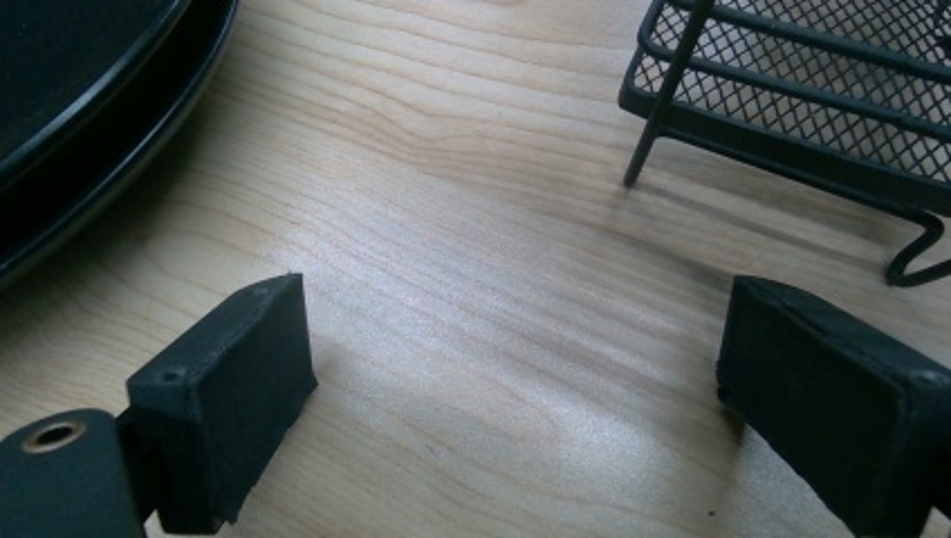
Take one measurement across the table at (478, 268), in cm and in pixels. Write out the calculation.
Real size ≈ 19.1 cm
Edges: (45, 268), (880, 268)
Size in pixels = 880 - 45 = 835 px
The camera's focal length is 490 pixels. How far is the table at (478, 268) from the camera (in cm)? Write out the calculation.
Depth = focal length × real size / size in pixels = 490 × 19.1 / 835 = 11.2 cm
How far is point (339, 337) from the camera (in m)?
0.10
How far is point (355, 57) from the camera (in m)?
0.14
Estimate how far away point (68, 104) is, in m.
0.08
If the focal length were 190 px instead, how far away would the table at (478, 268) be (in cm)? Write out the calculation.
Depth = focal length × real size / size in pixels = 190 × 19.1 / 835 = 4.3 cm
